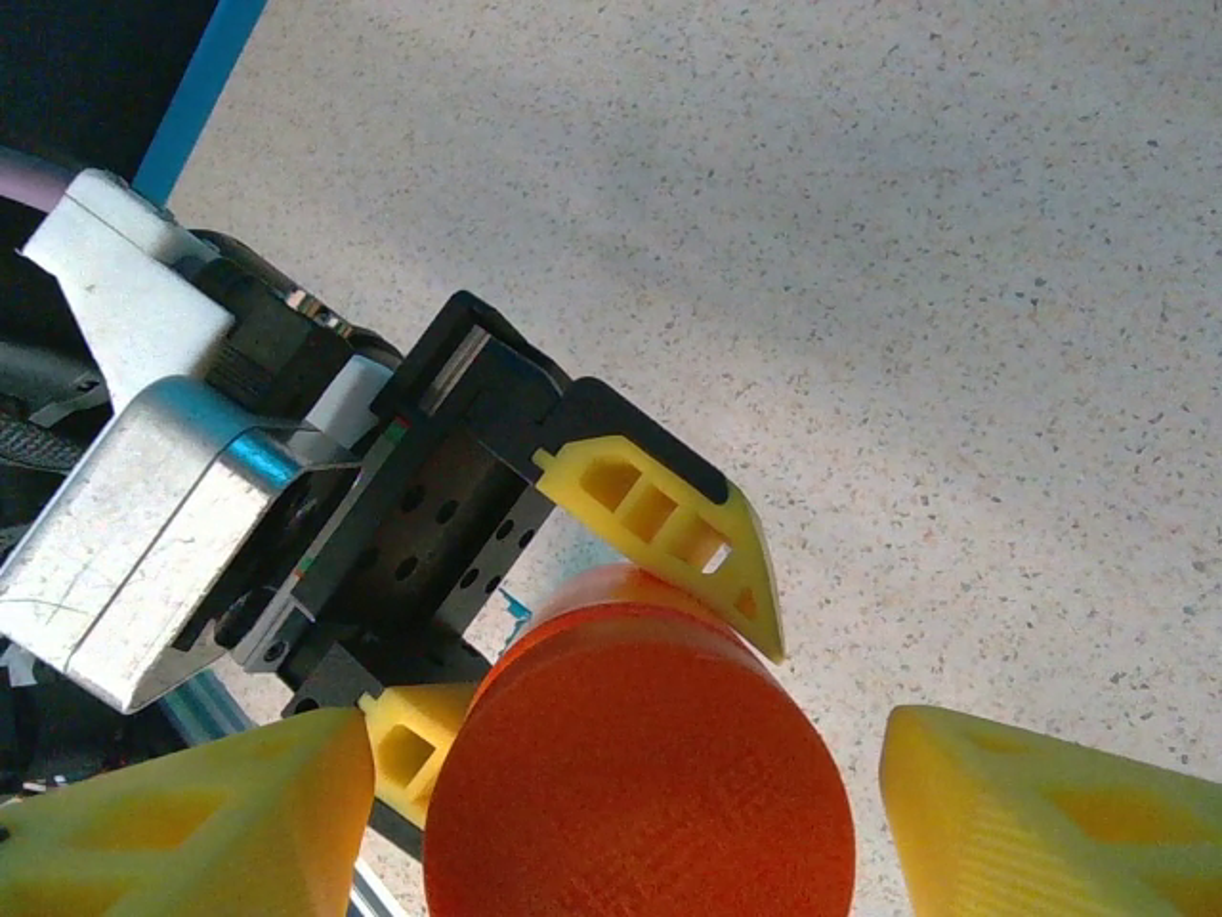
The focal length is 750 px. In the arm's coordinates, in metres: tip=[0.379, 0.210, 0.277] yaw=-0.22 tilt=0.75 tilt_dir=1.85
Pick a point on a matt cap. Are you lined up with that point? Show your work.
Matt cap: at (640, 765)
Where the gripper would land if lowered straight down: (624, 743)
Error right in the image ~ 0.005 m
Error up in the image ~ -0.001 m
Image right, in the arm's axes = (cos(yaw), sin(yaw)) = (cos(-0.22), sin(-0.22)) = (0.976, -0.218)
Image up, in the arm's axes = (-sin(yaw), cos(yaw)) = (0.218, 0.976)
Move = error right * image right + error up * image up = 0.005 * (0.976, -0.218) + (-0.001) * (0.218, 0.976) = (0.005, -0.002) m
New position = tip + move = (0.379, 0.210) + (0.005, -0.002) = (0.384, 0.208) m
Distance to move = sqrt(0.005**2 + (-0.002)**2) = 0.005 m
Lined up (within 0.02 m)? 0.005 < 0.02, so yes
